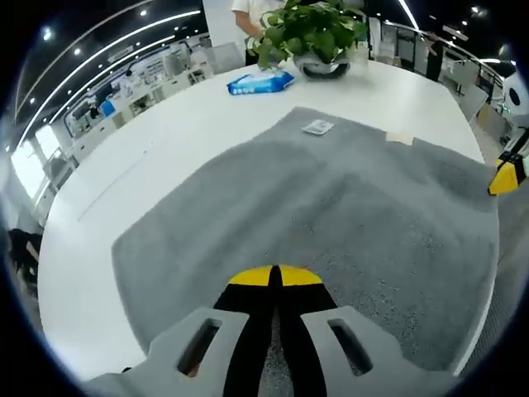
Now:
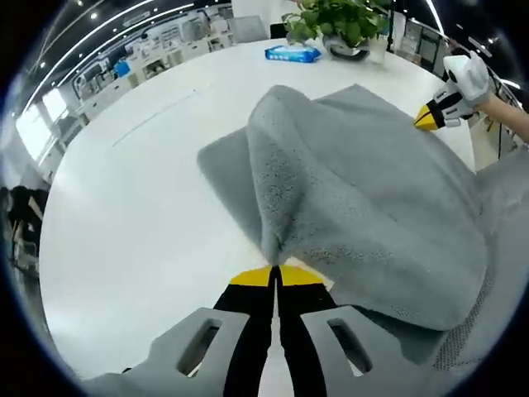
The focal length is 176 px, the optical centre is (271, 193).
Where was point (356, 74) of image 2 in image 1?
[335, 94]
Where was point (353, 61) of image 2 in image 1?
[332, 79]
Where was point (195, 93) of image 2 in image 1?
[147, 155]
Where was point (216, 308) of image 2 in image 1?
on the gripper
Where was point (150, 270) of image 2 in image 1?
out of view
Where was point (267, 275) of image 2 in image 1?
on the gripper
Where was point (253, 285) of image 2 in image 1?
on the gripper
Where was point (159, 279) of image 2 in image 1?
out of view
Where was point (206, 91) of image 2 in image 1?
[156, 152]
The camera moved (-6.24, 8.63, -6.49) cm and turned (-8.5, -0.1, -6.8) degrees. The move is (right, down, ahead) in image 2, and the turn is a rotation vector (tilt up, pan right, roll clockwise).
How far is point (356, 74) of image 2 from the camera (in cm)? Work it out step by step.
Same point in image 1: (335, 94)
Lens distortion: too large to triangulate
Depth by eye: about 37.0 cm
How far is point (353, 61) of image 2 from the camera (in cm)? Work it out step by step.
Same point in image 1: (332, 79)
Lens distortion: too large to triangulate
Depth by eye: about 45.5 cm
